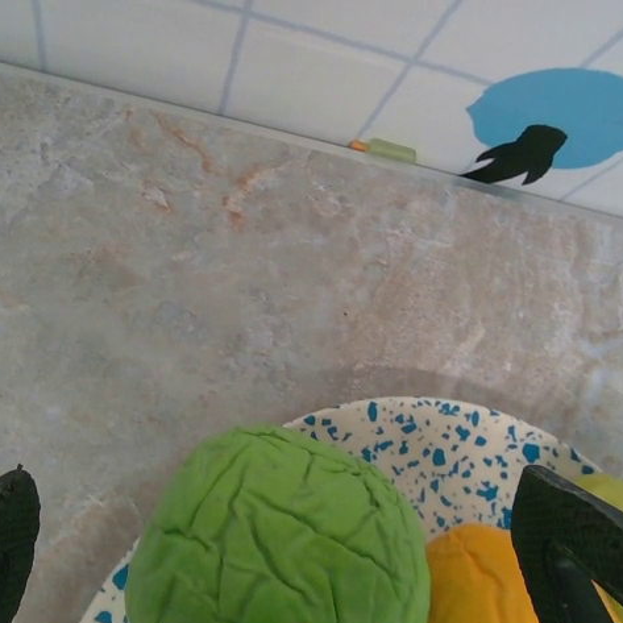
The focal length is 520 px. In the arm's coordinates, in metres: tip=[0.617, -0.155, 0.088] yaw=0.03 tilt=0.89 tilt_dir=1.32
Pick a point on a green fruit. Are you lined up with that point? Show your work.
Green fruit: pixel (283, 555)
Where the gripper would land if lowered straight down: (257, 498)
Offset right in the image ≈ 0.005 m
Offset up in the image ≈ -0.011 m
Image right, in the arm's axes = (cos(yaw), sin(yaw)) = (cos(0.03), sin(0.03)) = (1.000, 0.030)
Image up, in the arm's axes = (-sin(yaw), cos(yaw)) = (-0.030, 1.000)
Move = offset right × image right + offset up × image up = 0.005 × (1.000, 0.030) + (-0.011) × (-0.030, 1.000) = (0.005, -0.011) m
Target = tip + move = (0.617, -0.155) + (0.005, -0.011) = (0.622, -0.166) m
Length of the move = √(0.005² + (-0.011)²) = 0.012 m
Lined up (within 0.02 m)? 0.012 < 0.02, so yes
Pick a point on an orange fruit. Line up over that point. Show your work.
Orange fruit: pixel (474, 580)
Where the gripper would land if lowered straight down: (257, 498)
Offset right in the image ≈ 0.062 m
Offset up in the image ≈ -0.020 m
Image right, in the arm's axes = (cos(yaw), sin(yaw)) = (cos(0.03), sin(0.03)) = (1.000, 0.030)
Image up, in the arm's axes = (-sin(yaw), cos(yaw)) = (-0.030, 1.000)
Move = offset right × image right + offset up × image up = 0.062 × (1.000, 0.030) + (-0.020) × (-0.030, 1.000) = (0.063, -0.018) m
Target = tip + move = (0.617, -0.155) + (0.063, -0.018) = (0.680, -0.173) m
Length of the move = √(0.063² + (-0.018)²) = 0.066 m
Already lined up (within 0.02 m)? 0.066 ≥ 0.02, so no
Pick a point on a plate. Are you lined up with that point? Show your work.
Plate: pixel (468, 441)
Where the gripper would land if lowered straight down: (257, 498)
Offset right in the image ≈ 0.100 m
Offset up in the image ≈ 0.021 m
Image right, in the arm's axes = (cos(yaw), sin(yaw)) = (cos(0.03), sin(0.03)) = (1.000, 0.030)
Image up, in the arm's axes = (-sin(yaw), cos(yaw)) = (-0.030, 1.000)
Move = offset right × image right + offset up × image up = 0.100 × (1.000, 0.030) + 0.021 × (-0.030, 1.000) = (0.099, 0.024) m
Target = tip + move = (0.617, -0.155) + (0.099, 0.024) = (0.716, -0.131) m
Length of the move = √(0.099² + 0.024²) = 0.102 m
Lined up (within 0.02 m)? 0.102 ≥ 0.02, so no
